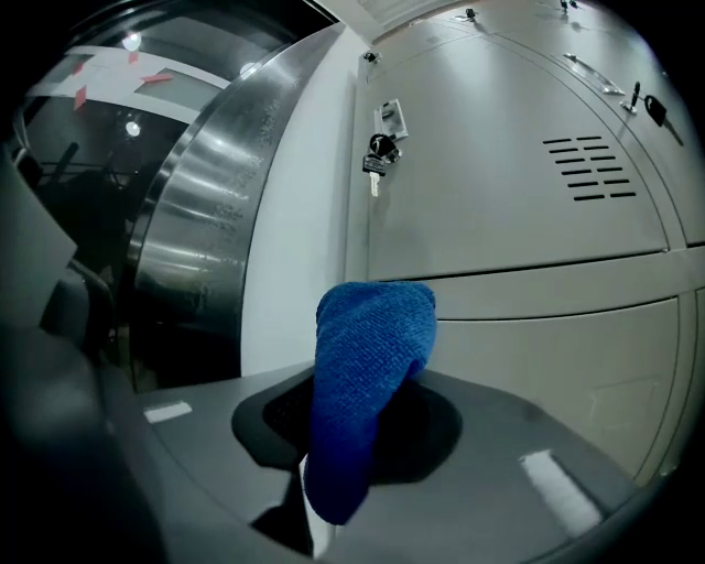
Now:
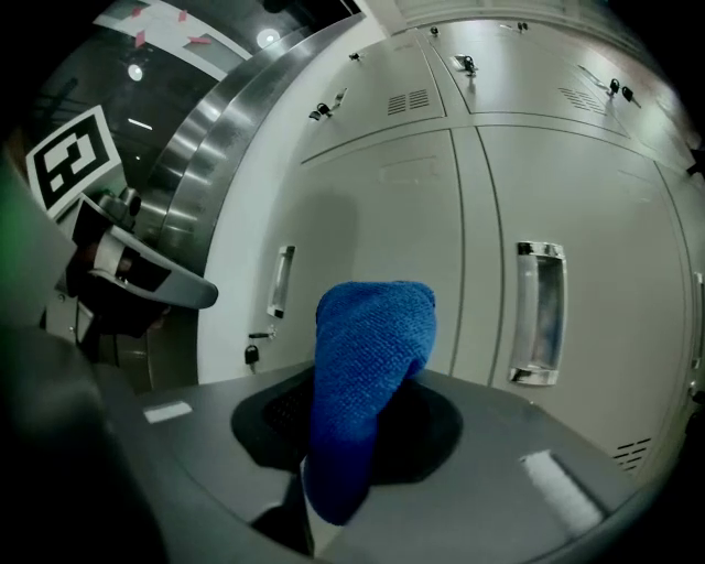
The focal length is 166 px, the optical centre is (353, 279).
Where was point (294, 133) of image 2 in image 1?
[322, 195]
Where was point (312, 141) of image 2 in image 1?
[372, 221]
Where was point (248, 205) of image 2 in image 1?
hidden
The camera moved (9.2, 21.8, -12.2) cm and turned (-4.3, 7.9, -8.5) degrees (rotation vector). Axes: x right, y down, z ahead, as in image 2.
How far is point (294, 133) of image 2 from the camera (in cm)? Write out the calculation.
Same point in image 1: (322, 195)
Lens distortion: too large to triangulate
Estimated depth: about 31.5 cm
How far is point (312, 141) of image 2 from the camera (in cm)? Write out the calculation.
Same point in image 1: (372, 221)
Lens distortion: too large to triangulate
Estimated depth: about 28.3 cm
